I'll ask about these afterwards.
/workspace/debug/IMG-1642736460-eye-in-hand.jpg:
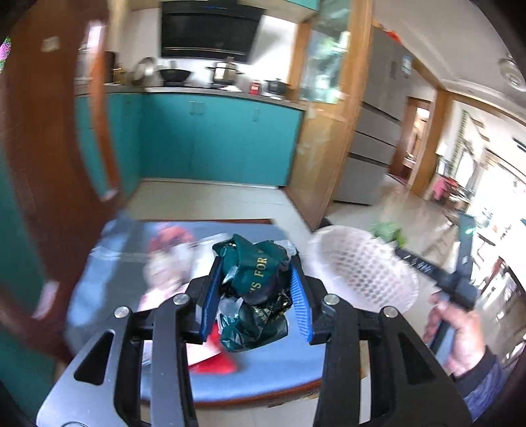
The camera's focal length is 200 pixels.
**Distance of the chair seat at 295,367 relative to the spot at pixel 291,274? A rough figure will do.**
0.22 meters

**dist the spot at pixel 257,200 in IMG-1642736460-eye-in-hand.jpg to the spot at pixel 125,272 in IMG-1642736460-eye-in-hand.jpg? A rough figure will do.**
1.33 meters

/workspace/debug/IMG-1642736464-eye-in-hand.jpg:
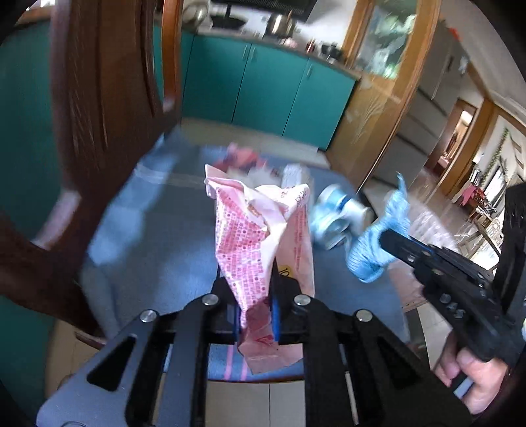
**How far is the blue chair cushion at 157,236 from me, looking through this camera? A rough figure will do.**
0.22 meters

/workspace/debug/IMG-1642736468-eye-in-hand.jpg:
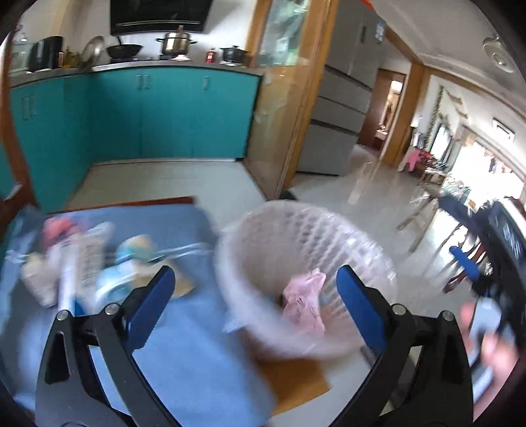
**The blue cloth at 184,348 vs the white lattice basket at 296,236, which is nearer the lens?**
the blue cloth

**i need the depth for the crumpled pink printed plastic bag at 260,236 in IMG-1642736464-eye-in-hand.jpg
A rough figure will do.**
0.09 meters

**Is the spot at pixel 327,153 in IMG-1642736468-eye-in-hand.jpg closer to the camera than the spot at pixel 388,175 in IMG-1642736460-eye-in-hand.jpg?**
yes

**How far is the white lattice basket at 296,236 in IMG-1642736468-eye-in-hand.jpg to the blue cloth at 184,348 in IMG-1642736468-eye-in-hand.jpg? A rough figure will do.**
0.30 meters

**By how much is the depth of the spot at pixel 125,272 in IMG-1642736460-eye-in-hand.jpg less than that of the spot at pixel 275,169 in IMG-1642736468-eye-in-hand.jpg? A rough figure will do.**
0.89 meters

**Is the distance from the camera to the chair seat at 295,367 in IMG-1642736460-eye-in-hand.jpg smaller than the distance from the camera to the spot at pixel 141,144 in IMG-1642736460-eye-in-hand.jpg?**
yes

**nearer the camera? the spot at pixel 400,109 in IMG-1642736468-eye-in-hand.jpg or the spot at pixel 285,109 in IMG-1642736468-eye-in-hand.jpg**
the spot at pixel 285,109 in IMG-1642736468-eye-in-hand.jpg

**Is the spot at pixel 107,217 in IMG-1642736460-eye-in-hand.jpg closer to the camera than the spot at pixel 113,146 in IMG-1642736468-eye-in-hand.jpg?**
yes

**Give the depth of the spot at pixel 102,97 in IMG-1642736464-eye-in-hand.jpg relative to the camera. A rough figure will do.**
0.13 meters

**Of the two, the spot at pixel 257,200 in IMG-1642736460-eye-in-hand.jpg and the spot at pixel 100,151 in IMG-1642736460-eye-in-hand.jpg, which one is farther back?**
the spot at pixel 257,200 in IMG-1642736460-eye-in-hand.jpg

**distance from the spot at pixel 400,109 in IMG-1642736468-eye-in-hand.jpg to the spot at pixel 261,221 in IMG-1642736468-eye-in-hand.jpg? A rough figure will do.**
4.16 meters

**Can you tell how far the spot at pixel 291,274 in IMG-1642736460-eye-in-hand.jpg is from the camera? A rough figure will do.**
0.11 meters

